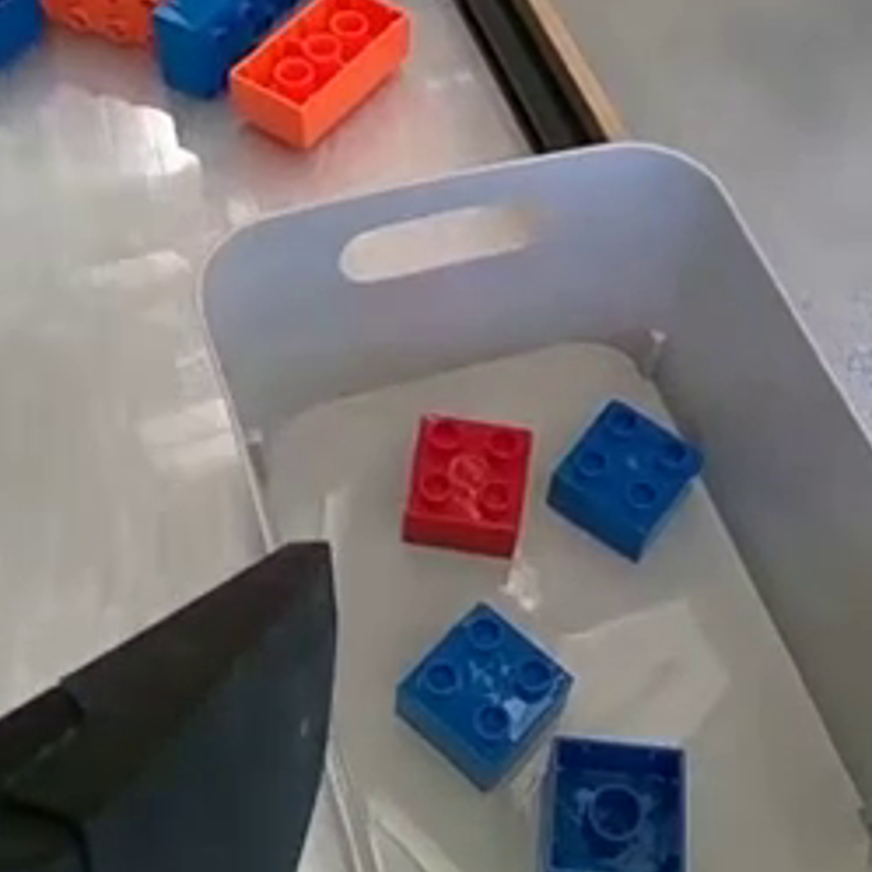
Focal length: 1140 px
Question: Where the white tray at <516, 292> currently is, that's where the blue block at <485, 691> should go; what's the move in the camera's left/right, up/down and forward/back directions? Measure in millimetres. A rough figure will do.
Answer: 8mm right, 103mm up and 50mm forward.

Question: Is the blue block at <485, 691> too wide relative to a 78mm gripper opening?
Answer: No.

